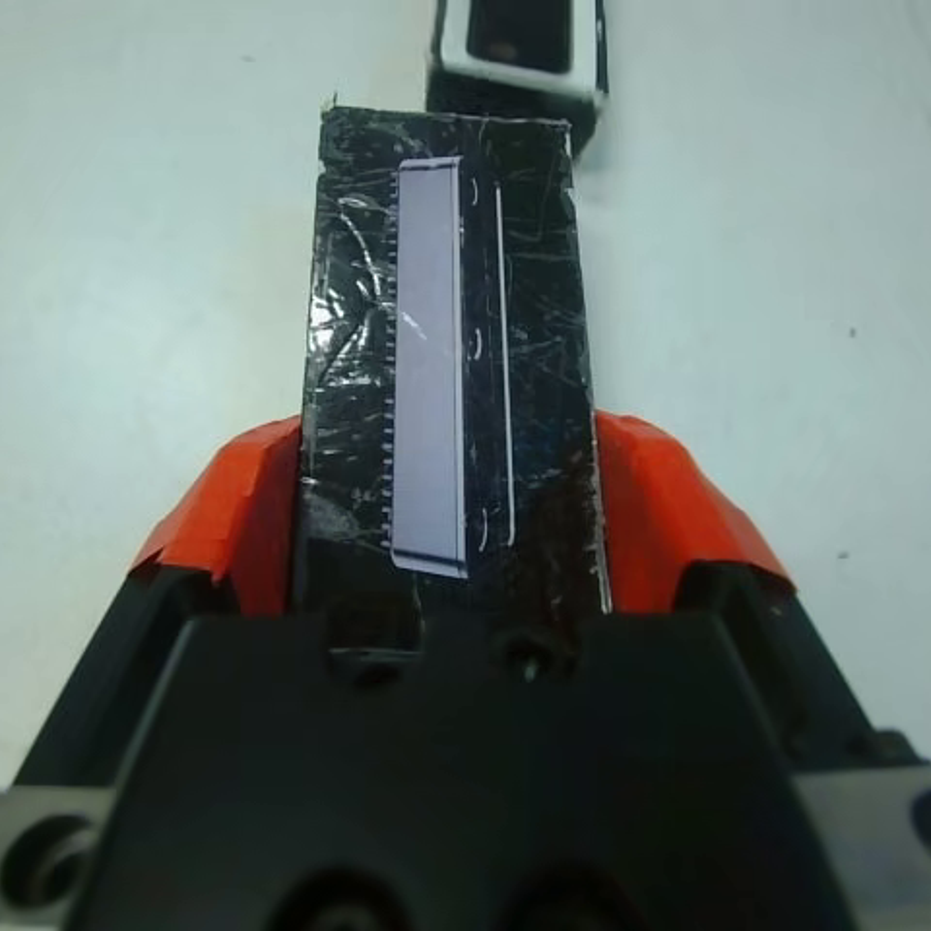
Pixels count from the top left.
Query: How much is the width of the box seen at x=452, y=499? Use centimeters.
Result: Measured across, the box seen at x=452, y=499 comes to 5.7 cm.
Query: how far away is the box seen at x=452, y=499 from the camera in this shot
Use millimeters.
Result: The box seen at x=452, y=499 appears at a camera distance of 108 mm.
